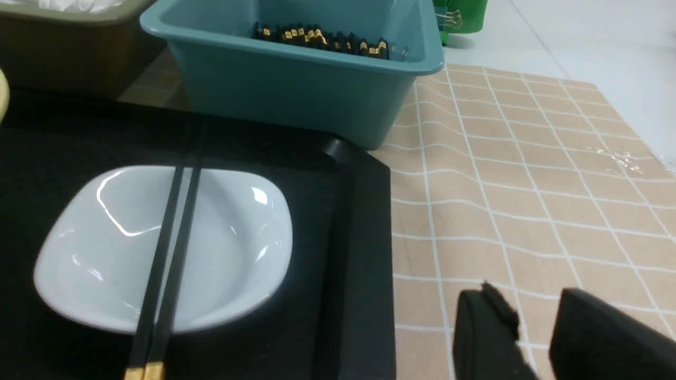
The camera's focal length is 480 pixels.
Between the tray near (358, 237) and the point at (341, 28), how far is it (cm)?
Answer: 39.4 cm
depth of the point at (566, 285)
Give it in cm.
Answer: 32.3 cm
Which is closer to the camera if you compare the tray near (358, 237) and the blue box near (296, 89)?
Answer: the tray
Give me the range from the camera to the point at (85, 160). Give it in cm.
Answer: 35.3 cm
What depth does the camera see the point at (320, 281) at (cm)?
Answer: 29.6 cm
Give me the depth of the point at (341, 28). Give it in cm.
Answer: 60.3 cm
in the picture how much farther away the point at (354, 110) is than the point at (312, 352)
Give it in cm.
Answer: 13.0 cm
